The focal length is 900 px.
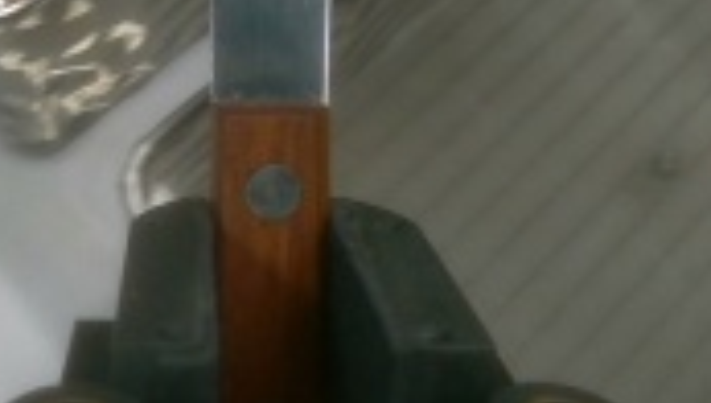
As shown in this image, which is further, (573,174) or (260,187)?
(573,174)

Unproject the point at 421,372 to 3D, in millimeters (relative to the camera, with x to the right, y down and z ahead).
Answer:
(5, 13, 72)

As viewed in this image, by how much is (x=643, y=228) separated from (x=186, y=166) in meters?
0.141

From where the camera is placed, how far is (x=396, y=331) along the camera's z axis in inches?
2.88

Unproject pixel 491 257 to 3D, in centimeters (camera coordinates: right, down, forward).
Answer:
(3.4, 1.4, 24.1)

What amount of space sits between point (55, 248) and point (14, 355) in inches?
1.13

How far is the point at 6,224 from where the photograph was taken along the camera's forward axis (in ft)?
0.714

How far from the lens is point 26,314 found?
8.34 inches

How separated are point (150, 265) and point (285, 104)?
19 mm

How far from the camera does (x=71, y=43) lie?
18.3cm

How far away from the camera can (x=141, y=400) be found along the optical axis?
6.8 cm

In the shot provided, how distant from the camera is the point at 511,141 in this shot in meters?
0.253

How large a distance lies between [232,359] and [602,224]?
0.182 metres

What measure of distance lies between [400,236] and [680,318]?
0.177 meters

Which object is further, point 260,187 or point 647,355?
point 647,355

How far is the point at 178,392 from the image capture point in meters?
0.068

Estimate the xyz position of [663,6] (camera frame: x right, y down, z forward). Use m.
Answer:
(0.086, -0.056, 0.276)

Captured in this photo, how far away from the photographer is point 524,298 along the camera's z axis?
239 millimetres

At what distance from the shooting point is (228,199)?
0.272ft

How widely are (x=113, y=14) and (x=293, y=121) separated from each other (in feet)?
0.391
